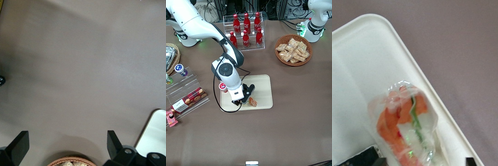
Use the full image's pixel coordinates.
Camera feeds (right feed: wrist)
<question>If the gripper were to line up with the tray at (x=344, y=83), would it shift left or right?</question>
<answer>Left, as far as I can tell.</answer>
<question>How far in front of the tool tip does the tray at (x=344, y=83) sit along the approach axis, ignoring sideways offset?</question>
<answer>Around 105 mm to go.</answer>
